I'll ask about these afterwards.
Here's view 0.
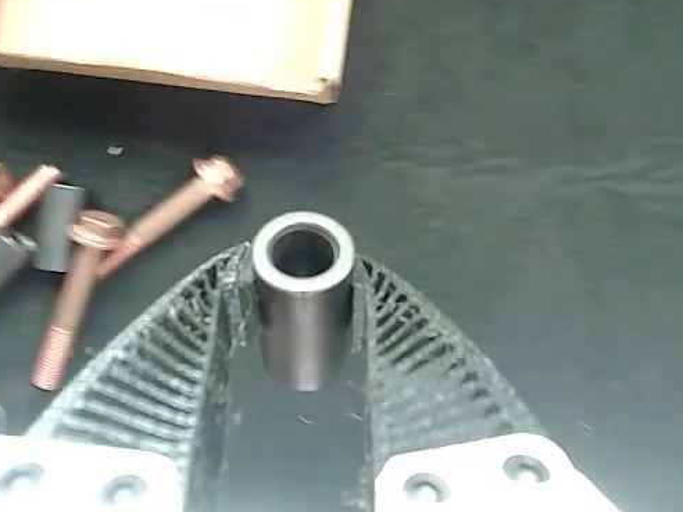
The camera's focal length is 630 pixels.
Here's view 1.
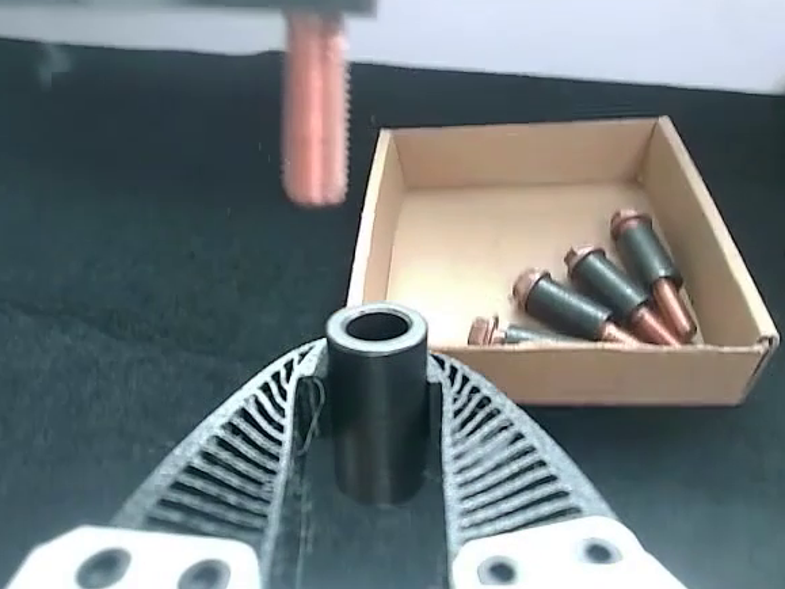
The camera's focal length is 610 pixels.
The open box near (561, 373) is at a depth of 0.248m.
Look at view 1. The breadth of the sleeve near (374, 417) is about 0.020m.
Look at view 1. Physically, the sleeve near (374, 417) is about 0.040m in length.
